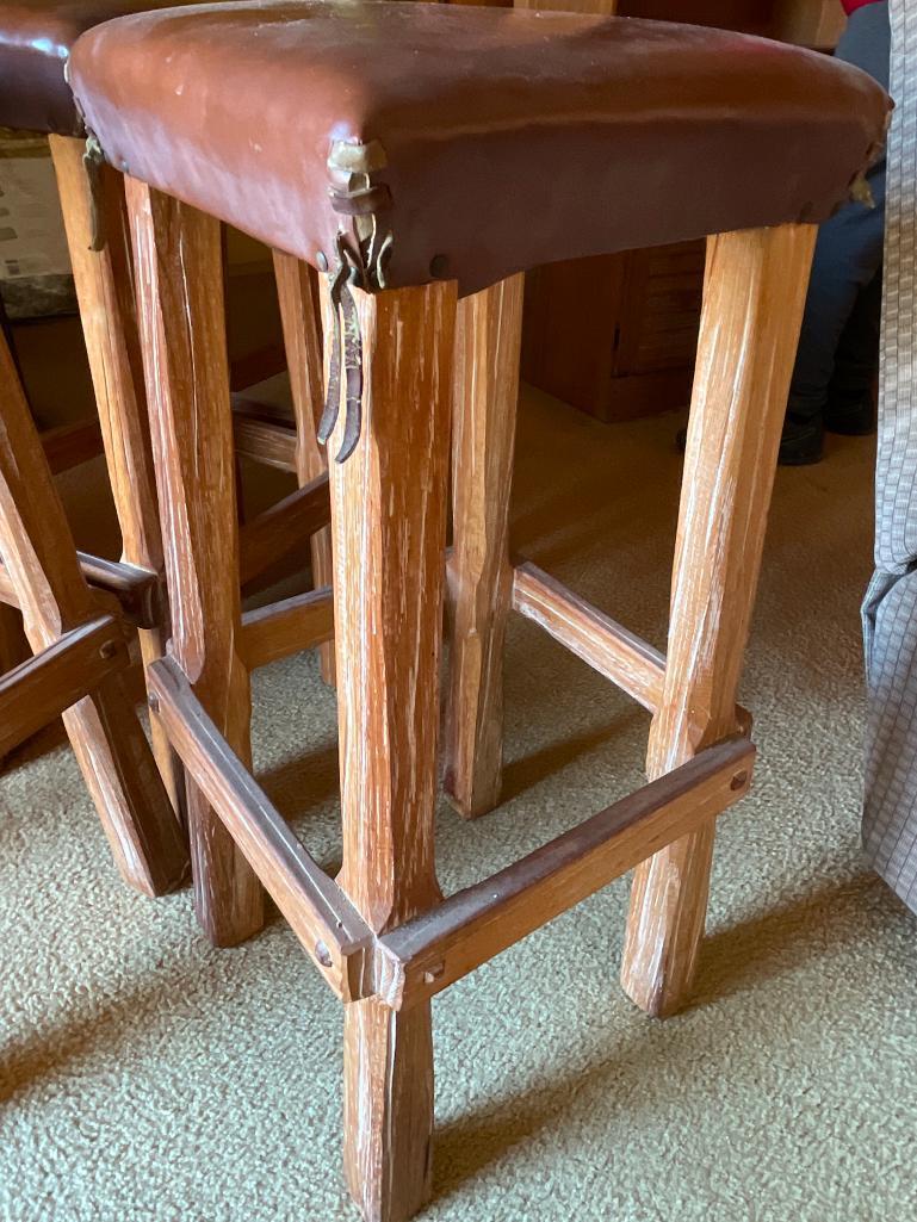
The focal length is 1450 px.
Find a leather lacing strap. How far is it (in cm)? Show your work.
Location: (345, 358)
Edge pixels: (342, 236), (342, 460)
Span in the image = 460 - 236 = 224 px
Real span ~ 12.8 cm
Distance = focal length * real span / span in the image = 1450 * 12.8 / 224 = 82.9 cm
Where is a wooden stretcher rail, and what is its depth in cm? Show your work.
Location: (557, 876)
Edge pixels: (377, 986), (751, 755)
Span in the image = sqrt((751 - 377)**2 + (986 - 755)**2) = 440 px
Real span ~ 32.0 cm
Distance = focal length * real span / span in the image = 1450 * 32.0 / 440 = 105.5 cm
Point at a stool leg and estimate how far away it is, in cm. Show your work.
Location: (714, 568)
Edge pixels: (654, 1013), (763, 231)
Span in the image = sqrt((763 - 654)**2 + (1013 - 231)**2) = 790 px
Real span ~ 58.9 cm
Distance = focal length * real span / span in the image = 1450 * 58.9 / 790 = 108.1 cm
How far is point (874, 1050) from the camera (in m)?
1.263
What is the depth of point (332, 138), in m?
0.772
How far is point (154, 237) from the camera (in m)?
1.054
